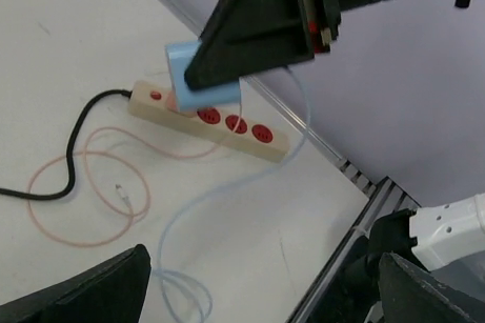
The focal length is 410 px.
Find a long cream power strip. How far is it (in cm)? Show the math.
Pixel: (214, 124)
Edges: (131, 96), (288, 148)
Span in pixels = sqrt((288 - 131)^2 + (148 - 96)^2) = 165 px
True span: about 24.8 cm
Depth = focal length * true span / span in pixels = 410 * 24.8 / 165 = 61.6 cm
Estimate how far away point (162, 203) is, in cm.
53.0
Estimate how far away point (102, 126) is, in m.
0.546
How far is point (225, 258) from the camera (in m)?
0.534
